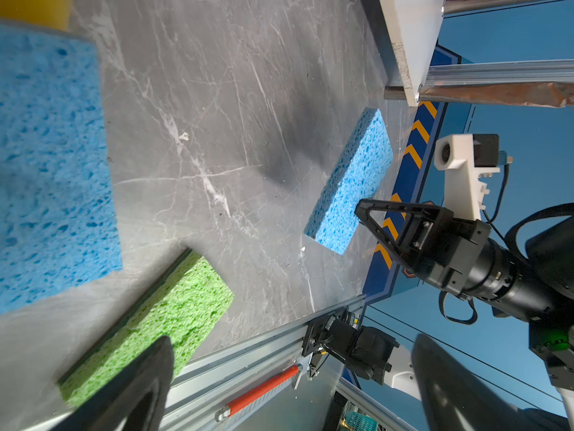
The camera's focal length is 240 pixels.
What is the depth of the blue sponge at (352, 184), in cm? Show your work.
Physical size: about 12.0 cm
Edges: (322, 244), (384, 124)
Size in pixels = sqrt((384 - 322)^2 + (244 - 124)^2) = 135 px
Distance = focal length * physical size / size in pixels = 240 * 12.0 / 135 = 21.3 cm
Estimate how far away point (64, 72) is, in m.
0.091
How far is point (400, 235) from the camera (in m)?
0.257
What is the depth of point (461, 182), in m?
0.240
